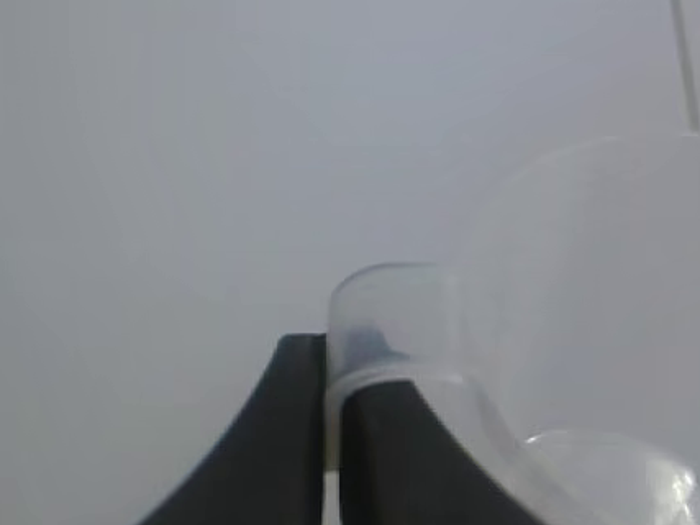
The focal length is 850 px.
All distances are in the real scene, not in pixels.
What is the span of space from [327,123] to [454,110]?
6.4 cm

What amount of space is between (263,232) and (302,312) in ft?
0.14

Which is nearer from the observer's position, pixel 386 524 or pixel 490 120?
pixel 386 524

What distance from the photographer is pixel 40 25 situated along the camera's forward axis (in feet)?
1.27

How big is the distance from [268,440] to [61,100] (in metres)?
0.34

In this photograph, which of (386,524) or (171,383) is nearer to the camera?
(386,524)

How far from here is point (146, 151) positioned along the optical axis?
39.9 cm

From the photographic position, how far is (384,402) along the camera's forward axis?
0.323ft

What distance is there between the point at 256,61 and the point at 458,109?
4.01 inches

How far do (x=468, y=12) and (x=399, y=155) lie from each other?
0.258 ft

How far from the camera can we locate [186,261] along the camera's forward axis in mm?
407

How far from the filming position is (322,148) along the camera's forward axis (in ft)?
1.34

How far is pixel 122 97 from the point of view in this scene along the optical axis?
1.297ft

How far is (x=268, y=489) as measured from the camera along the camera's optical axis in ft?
0.27

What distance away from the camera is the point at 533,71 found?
16.50 inches

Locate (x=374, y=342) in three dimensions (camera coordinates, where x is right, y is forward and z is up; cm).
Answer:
(0.3, 11.7, -1.1)

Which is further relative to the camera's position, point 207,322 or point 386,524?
point 207,322

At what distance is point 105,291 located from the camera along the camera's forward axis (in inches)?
15.84

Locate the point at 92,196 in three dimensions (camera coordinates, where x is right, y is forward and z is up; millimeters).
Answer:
(-121, 398, 31)

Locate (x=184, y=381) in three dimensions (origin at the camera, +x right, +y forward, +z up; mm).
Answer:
(-80, 415, -57)

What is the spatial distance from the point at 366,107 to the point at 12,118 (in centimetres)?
16.7
